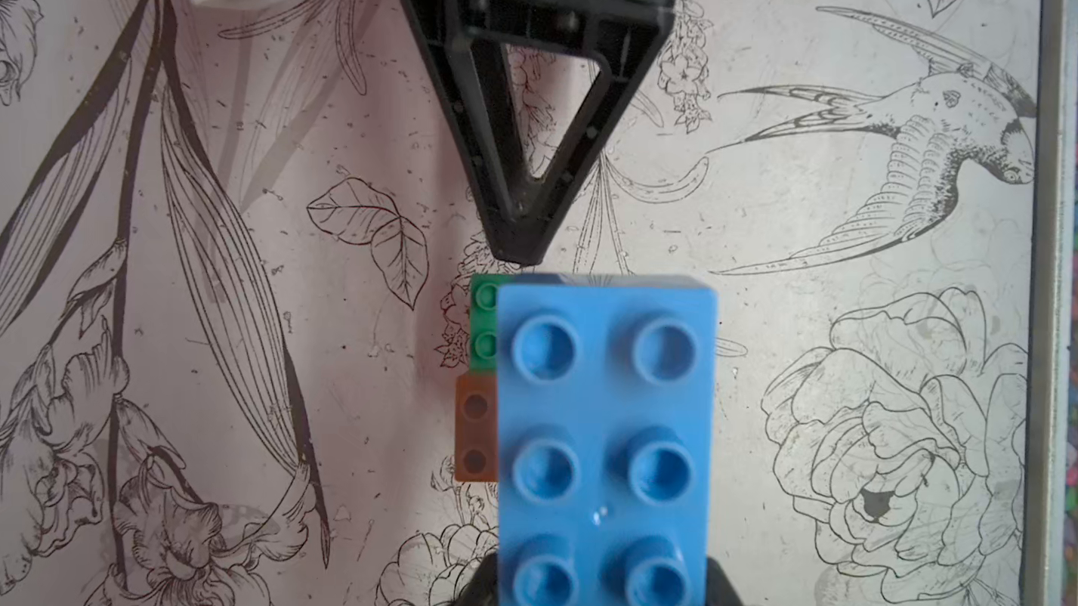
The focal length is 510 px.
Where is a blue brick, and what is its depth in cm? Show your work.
Pixel: (608, 346)
Endpoints: (499, 499), (708, 502)
Span in the image = √((708 - 499)² + (502 - 499)²) = 209 px
Real span ≈ 3.2 cm
Depth = focal length × real span / span in the image = 510 × 3.2 / 209 = 7.8 cm
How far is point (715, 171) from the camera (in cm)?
24.8
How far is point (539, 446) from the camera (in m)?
0.075
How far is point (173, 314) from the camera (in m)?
0.239
